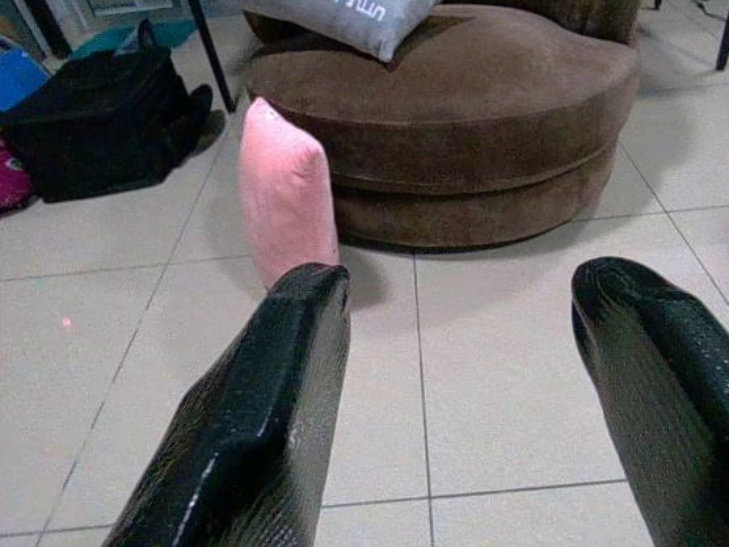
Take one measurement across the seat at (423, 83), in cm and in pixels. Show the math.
True size ≈ 73.2 cm
Endpoints: (248, 83), (637, 83)
Size in pixels = 637 - 248 = 389 px
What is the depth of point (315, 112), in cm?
92.1
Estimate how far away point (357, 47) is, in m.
0.936
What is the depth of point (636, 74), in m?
0.980
